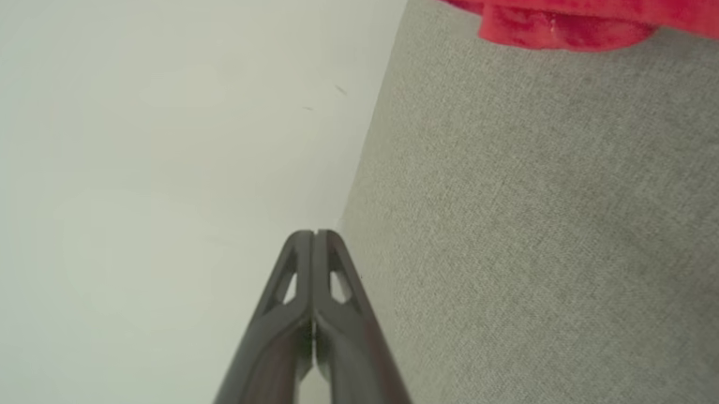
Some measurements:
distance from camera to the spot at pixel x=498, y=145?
It's roughly 22.7 centimetres from the lens.
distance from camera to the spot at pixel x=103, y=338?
It's roughly 65.4 centimetres from the lens.
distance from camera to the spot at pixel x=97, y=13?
It's roughly 46.8 centimetres from the lens.
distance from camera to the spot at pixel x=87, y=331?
It's roughly 64.6 centimetres from the lens.
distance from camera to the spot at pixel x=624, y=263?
It's roughly 15.7 centimetres from the lens.
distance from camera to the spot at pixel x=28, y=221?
It's roughly 58.0 centimetres from the lens.
